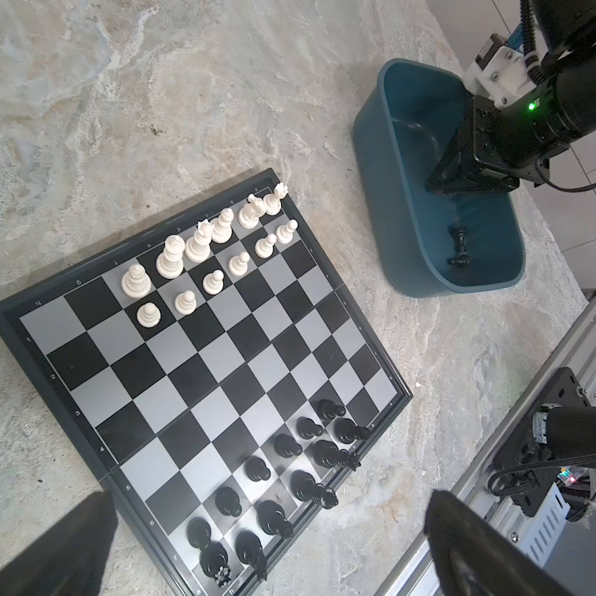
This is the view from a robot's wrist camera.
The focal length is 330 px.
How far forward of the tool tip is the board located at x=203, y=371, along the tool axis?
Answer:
15.0 cm
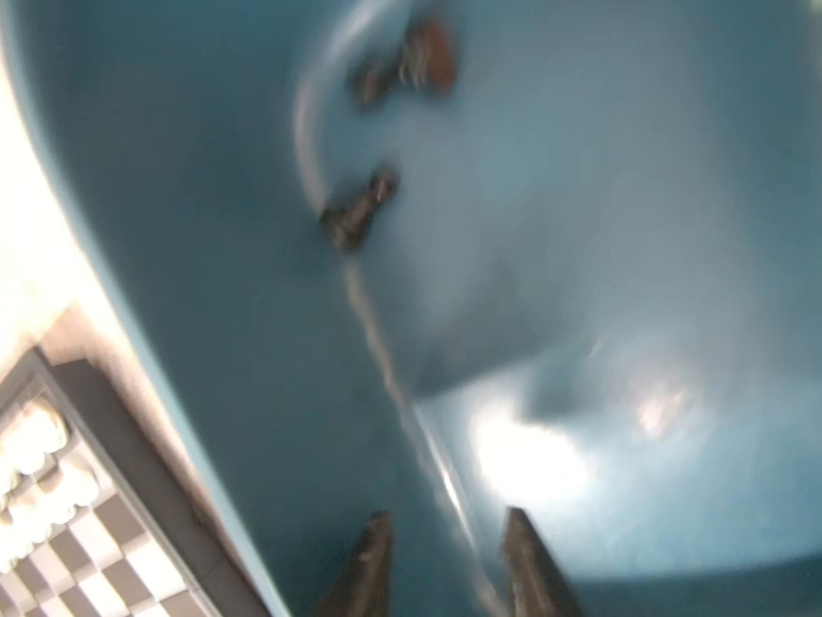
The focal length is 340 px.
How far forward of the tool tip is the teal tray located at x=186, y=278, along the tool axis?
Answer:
1.7 cm
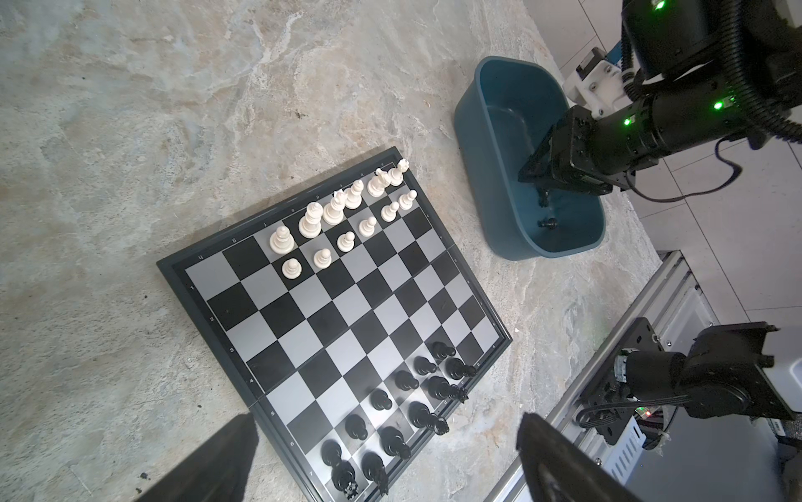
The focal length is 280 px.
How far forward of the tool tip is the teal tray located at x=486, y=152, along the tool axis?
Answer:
29.4 cm
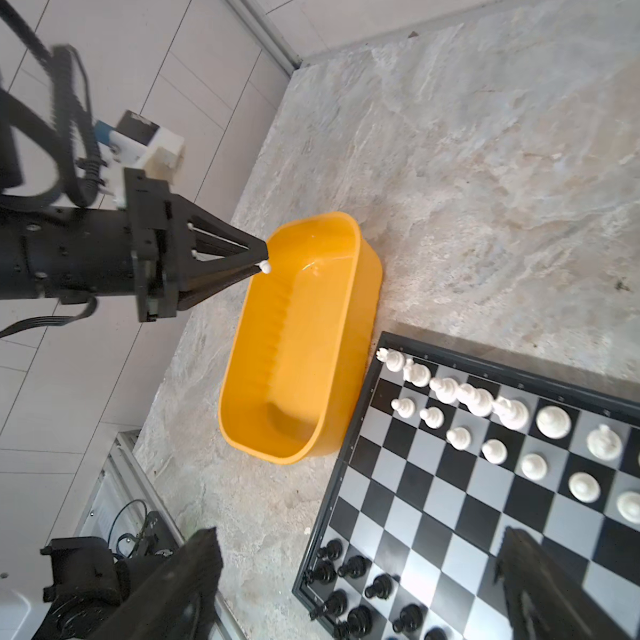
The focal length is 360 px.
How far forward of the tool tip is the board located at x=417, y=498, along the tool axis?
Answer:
14.8 cm
